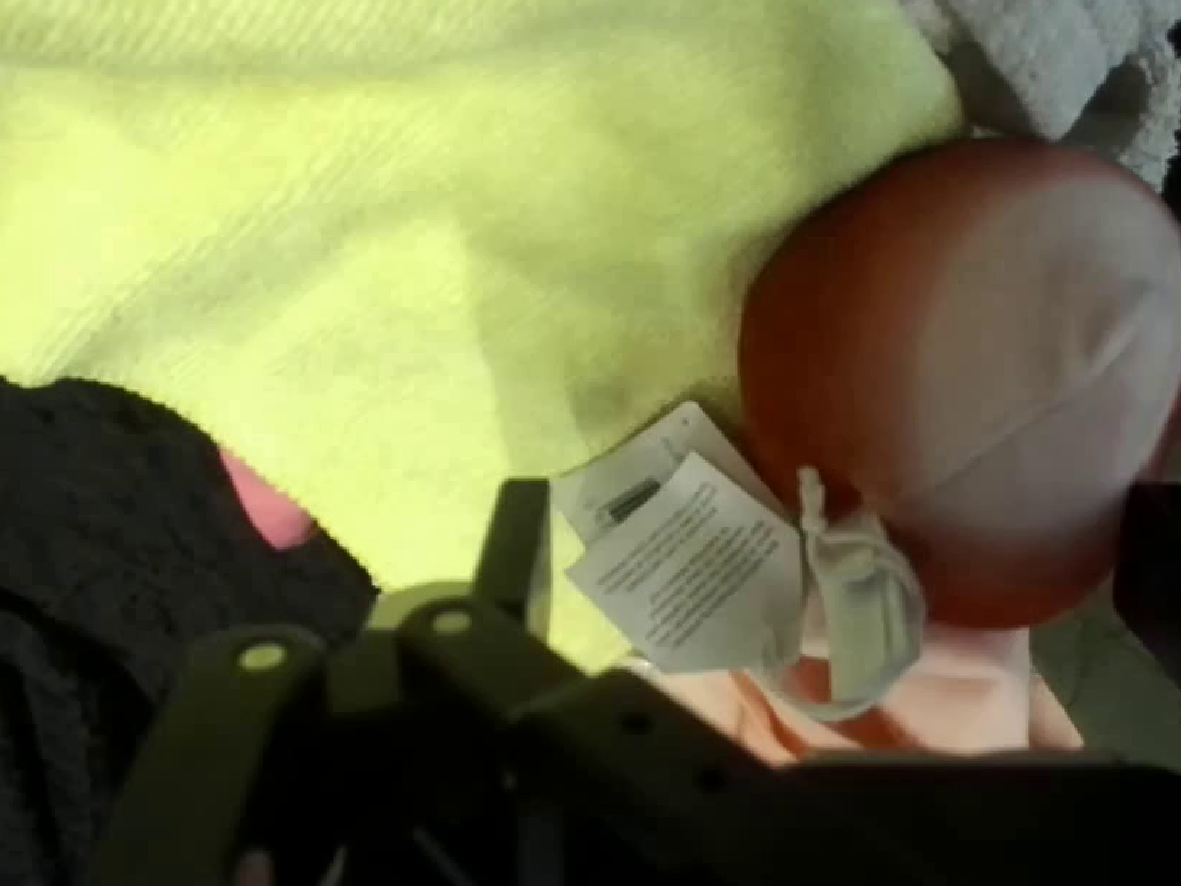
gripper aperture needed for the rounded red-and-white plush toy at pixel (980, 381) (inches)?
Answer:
~2.3 in
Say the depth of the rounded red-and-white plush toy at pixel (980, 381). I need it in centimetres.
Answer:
~14.3 cm
